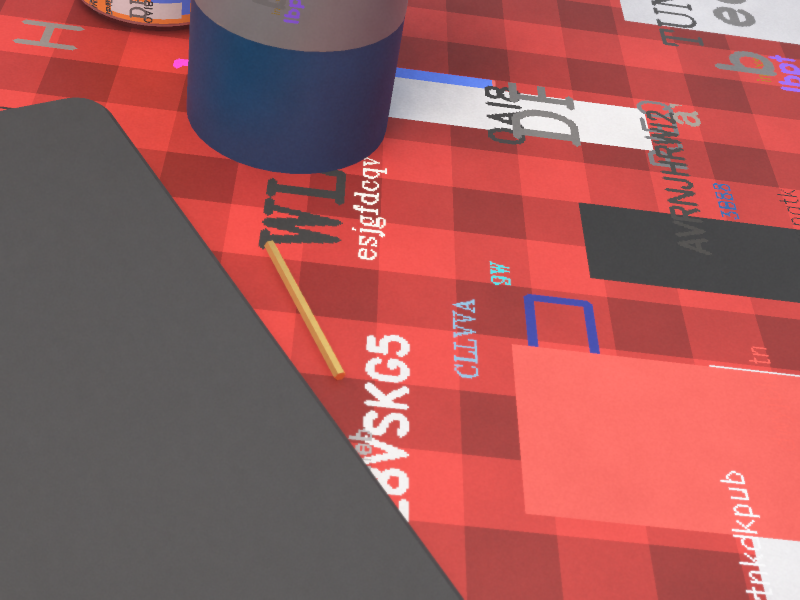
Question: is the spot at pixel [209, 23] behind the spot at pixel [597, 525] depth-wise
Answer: yes

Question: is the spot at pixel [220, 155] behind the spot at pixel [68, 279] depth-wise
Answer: yes

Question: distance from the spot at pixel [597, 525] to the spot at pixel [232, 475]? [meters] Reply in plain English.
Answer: Between the spot at pixel [597, 525] and the spot at pixel [232, 475], the distance is 0.081 meters.

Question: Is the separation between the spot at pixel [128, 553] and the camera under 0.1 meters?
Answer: no

